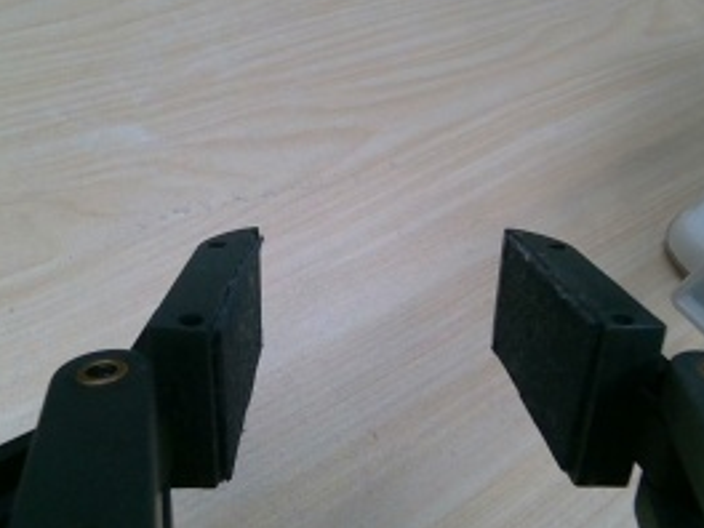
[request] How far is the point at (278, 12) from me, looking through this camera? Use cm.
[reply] Approximately 28.0 cm.
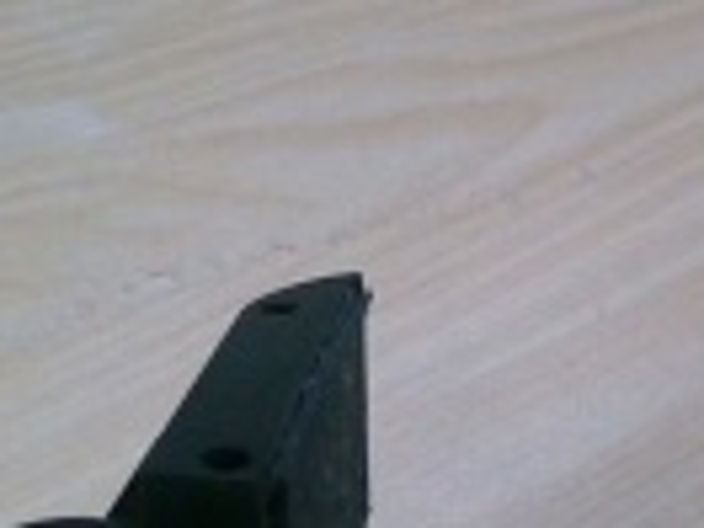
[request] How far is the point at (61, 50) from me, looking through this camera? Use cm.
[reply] Approximately 24.4 cm.
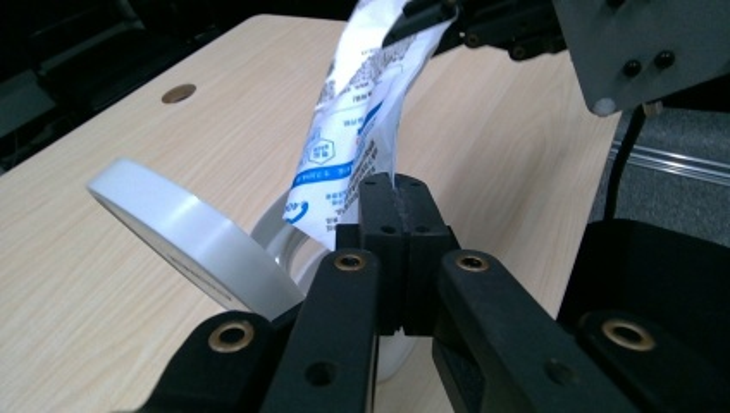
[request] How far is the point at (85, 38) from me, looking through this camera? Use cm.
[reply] Approximately 118.5 cm.
